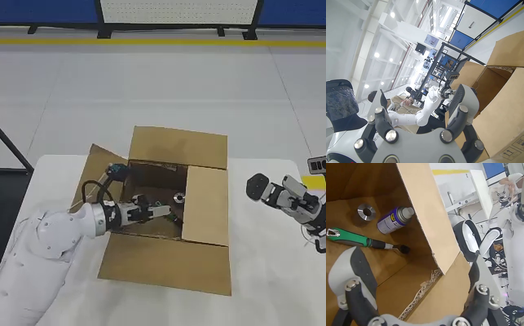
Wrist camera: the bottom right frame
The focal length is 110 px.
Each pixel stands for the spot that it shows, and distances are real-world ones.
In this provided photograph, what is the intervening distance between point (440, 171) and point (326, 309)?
8.943ft

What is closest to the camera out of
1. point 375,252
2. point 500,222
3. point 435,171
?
point 375,252

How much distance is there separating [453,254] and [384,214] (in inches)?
8.67

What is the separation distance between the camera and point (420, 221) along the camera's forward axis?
0.19 metres

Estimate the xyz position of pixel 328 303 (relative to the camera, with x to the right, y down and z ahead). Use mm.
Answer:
(-180, 110, 191)

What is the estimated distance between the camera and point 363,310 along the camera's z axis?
0.199 feet

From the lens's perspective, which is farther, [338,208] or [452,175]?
[452,175]

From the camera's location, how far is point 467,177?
12.037 ft

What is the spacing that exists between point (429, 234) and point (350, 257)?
137 mm

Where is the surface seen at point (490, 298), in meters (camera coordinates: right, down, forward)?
(0.047, 0.039, 0.081)

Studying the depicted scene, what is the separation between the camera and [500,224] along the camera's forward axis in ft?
1.34

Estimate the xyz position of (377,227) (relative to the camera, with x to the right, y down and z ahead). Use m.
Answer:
(-0.125, -0.045, 0.296)

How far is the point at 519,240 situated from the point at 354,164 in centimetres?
46.0

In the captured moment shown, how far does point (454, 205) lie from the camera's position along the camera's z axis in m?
1.60

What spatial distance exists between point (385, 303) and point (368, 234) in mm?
173

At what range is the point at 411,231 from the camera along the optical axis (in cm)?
33.4

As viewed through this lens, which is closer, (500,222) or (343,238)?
(343,238)

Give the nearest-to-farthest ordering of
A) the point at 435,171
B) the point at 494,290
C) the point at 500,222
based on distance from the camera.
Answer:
the point at 494,290 → the point at 500,222 → the point at 435,171

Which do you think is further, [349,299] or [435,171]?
[435,171]

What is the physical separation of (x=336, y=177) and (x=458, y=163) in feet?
13.26

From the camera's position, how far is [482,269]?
0.337ft

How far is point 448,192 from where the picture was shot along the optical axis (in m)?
2.32

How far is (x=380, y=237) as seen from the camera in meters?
0.30
